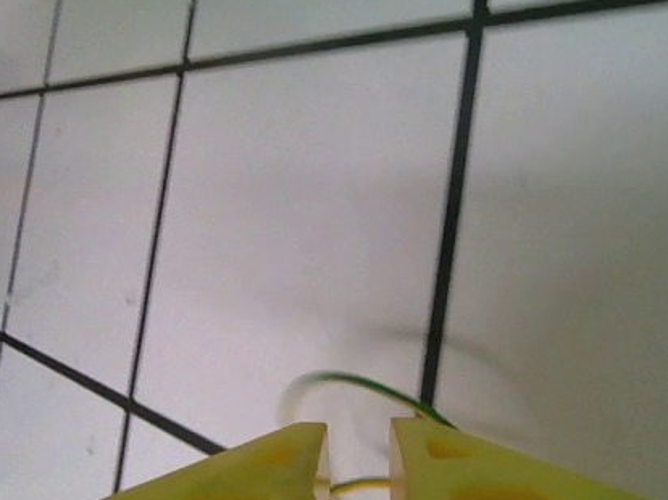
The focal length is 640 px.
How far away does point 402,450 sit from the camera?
0.080m

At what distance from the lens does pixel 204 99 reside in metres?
0.178

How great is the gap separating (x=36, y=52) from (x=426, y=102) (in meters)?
0.207

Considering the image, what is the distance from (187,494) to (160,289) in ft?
0.384

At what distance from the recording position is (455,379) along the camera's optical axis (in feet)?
0.379

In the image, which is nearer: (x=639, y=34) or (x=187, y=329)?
(x=639, y=34)

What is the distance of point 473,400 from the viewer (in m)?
0.113

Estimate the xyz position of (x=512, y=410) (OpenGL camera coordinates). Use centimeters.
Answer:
(3.0, -2.7, -10.8)

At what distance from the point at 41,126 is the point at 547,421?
227 millimetres

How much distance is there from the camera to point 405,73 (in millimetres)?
130

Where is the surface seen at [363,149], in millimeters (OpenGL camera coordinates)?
(6, 22, -136)

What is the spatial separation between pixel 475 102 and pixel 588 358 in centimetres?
5.0

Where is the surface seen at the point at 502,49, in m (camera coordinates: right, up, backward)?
(0.031, 0.037, -0.115)

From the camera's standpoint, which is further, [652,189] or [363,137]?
[363,137]

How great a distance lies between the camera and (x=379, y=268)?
13.0cm

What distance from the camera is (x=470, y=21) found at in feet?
0.395

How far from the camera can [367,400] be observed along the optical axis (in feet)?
0.422

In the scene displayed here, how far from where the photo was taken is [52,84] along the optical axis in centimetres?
24.9

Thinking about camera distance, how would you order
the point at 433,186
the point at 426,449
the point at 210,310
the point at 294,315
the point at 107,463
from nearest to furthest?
the point at 426,449 < the point at 433,186 < the point at 294,315 < the point at 210,310 < the point at 107,463

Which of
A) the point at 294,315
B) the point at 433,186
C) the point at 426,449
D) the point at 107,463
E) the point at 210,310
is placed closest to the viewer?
the point at 426,449

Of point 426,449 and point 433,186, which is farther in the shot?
point 433,186

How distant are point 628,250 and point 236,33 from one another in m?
0.119
